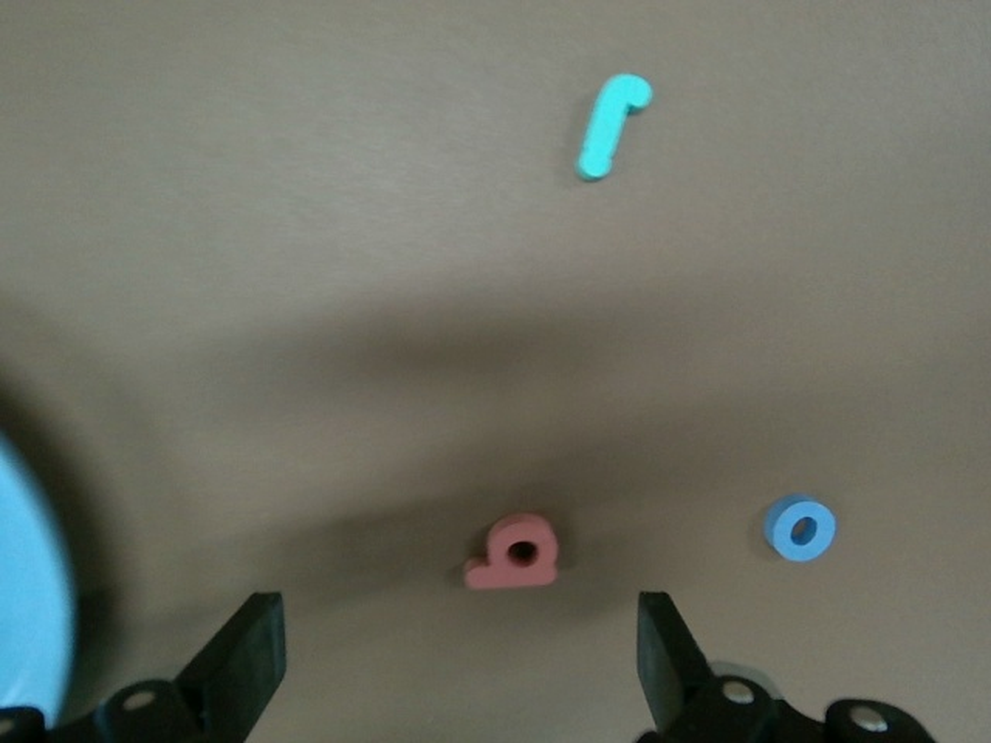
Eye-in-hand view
Test item: indicate whether the blue plate at x=36, y=573 is located left or right of the gripper.
A) right
B) left
B) left
If the gripper moves 49 mm in the direction it points, is it still short of the blue plate at x=36, y=573, or not?
A) Yes
B) No
B) No
